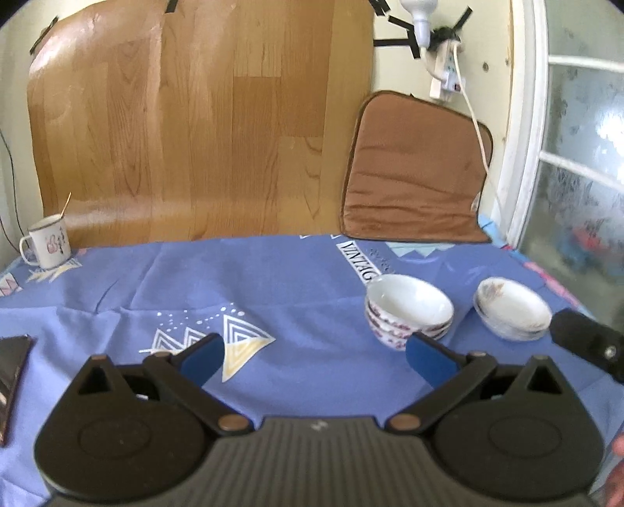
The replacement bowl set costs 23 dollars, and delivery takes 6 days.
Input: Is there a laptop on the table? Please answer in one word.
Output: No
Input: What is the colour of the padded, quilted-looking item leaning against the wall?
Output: Brown
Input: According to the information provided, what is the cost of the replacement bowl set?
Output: 23 dollars
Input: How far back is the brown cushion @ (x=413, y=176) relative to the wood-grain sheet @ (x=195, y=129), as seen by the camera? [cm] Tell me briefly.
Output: Just about 11.9 centimetres.
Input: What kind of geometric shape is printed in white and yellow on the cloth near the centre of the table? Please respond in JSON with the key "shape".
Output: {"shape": "triangle"}
